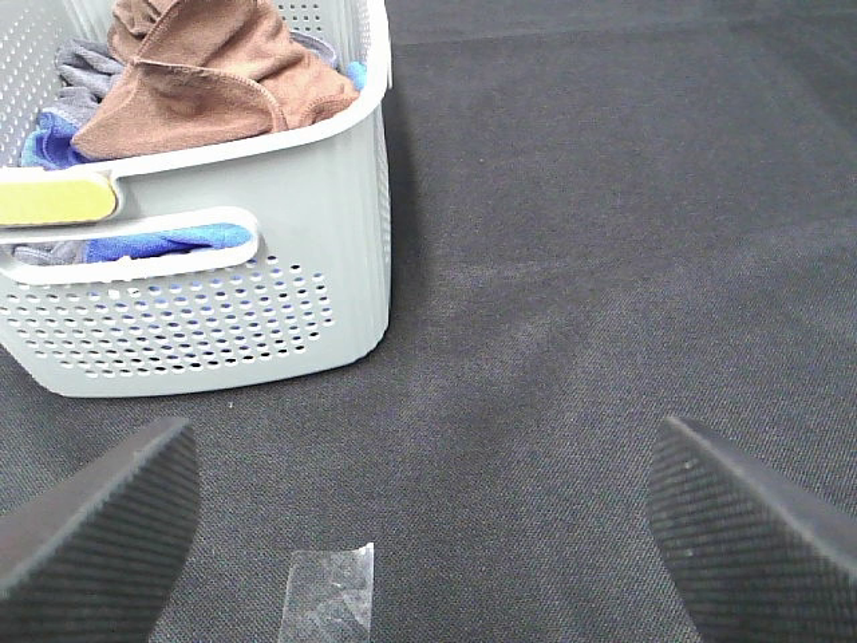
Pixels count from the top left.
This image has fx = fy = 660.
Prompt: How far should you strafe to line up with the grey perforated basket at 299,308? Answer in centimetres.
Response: 6.7 centimetres to the left

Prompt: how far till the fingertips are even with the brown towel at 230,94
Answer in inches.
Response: 15.4 inches

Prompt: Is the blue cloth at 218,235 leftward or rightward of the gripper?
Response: Left

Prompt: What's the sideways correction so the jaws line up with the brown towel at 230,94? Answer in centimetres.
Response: 13.2 centimetres to the left

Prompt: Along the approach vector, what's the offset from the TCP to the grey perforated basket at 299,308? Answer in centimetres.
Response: 24.1 centimetres

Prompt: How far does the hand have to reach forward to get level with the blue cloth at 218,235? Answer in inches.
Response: 8.5 inches

